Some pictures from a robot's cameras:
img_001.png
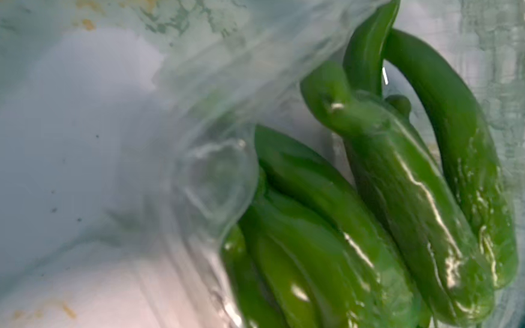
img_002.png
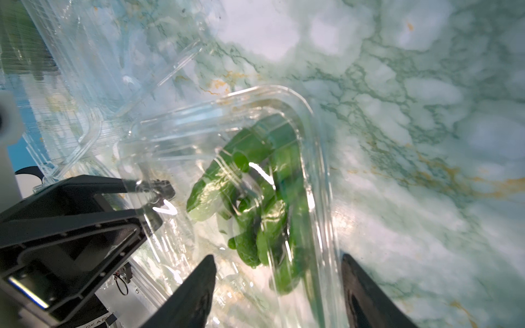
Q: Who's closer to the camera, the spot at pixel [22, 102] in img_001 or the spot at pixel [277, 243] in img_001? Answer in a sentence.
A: The closer one is the spot at pixel [22, 102] in img_001.
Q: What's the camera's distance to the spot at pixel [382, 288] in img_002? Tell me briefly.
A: 0.130 m, roughly.
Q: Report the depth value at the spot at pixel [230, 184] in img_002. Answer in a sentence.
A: The camera is 0.110 m from the spot at pixel [230, 184] in img_002.
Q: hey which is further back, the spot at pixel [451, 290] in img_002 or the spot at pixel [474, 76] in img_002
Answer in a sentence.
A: I think the spot at pixel [451, 290] in img_002.
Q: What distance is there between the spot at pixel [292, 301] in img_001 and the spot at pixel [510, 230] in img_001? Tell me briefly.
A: ~0.081 m
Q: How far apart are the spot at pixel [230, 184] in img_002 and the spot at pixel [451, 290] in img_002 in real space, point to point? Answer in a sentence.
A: It comes to 0.145 m.
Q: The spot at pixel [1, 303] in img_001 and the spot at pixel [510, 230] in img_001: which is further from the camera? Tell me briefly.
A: The spot at pixel [510, 230] in img_001, by depth.
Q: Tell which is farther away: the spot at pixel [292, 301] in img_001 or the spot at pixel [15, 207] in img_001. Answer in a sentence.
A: The spot at pixel [292, 301] in img_001 is more distant.
